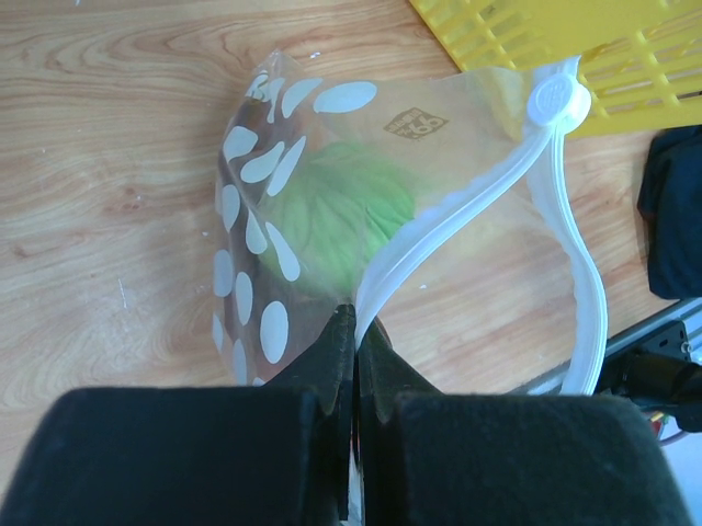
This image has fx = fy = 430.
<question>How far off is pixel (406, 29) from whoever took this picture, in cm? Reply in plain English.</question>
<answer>The estimated depth of pixel (406, 29) from the camera is 37.5 centimetres.</answer>
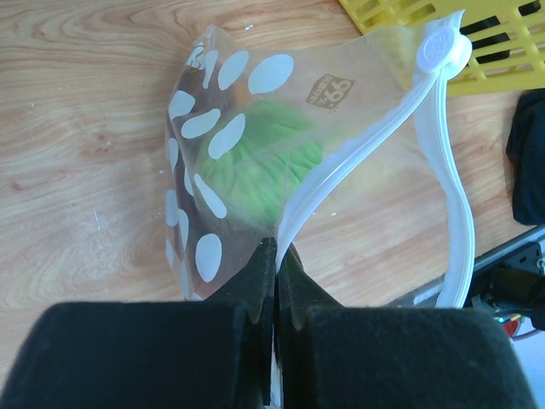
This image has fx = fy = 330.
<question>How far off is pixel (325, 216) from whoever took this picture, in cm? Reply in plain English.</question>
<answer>The estimated depth of pixel (325, 216) from the camera is 38.2 centimetres.</answer>
